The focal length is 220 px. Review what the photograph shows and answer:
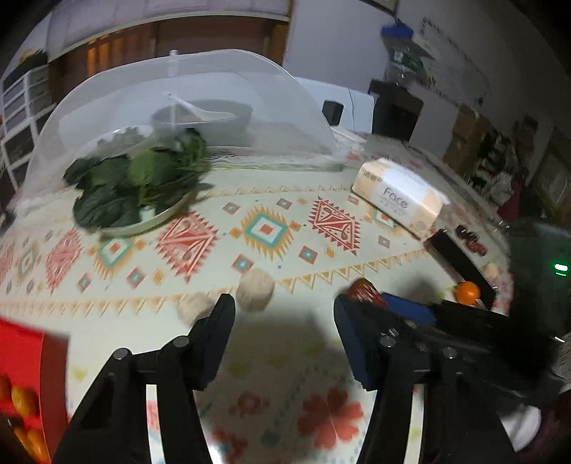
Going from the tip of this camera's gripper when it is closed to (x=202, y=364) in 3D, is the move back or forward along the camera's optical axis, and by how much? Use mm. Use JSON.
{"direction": "back", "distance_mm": 69}

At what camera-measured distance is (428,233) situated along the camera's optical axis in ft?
0.981

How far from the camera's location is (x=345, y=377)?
0.494ft

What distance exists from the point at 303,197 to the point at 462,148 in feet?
8.833

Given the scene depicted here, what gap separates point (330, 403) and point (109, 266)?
250 millimetres

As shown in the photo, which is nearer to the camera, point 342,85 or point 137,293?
point 137,293

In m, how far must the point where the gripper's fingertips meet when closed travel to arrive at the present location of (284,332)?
0.060

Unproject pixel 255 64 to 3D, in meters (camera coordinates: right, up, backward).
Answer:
(-0.053, 0.320, -0.299)

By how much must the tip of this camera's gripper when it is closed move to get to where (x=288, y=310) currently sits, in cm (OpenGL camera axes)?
(0.4, -2.7, -5.7)

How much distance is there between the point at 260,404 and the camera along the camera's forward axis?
12.8 centimetres

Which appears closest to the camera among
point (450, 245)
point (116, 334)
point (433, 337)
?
point (433, 337)

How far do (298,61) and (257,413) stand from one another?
4.887 ft

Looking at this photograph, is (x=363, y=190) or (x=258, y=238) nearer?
(x=258, y=238)

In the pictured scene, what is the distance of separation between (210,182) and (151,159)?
0.105 meters

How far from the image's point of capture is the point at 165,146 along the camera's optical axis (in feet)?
0.756

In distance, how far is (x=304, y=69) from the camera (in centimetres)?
104.0

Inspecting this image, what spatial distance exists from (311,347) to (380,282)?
4.36 inches

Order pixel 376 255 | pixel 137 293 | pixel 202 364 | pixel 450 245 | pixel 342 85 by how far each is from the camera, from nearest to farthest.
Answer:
pixel 202 364
pixel 137 293
pixel 376 255
pixel 450 245
pixel 342 85

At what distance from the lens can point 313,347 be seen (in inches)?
6.57

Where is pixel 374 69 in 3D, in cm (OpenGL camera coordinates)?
(64.5, 122.9, -110.8)

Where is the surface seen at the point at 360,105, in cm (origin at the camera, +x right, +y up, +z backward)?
(33.4, 59.6, -79.0)

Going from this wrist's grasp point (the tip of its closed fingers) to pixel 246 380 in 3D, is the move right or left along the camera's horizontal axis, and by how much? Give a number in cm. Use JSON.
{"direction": "left", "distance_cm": 2.8}

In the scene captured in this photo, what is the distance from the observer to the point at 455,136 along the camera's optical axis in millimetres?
1745

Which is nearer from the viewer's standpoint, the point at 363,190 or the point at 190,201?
the point at 190,201

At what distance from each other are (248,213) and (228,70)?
0.284m

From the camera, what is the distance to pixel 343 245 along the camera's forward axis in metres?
0.255

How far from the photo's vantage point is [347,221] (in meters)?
0.286
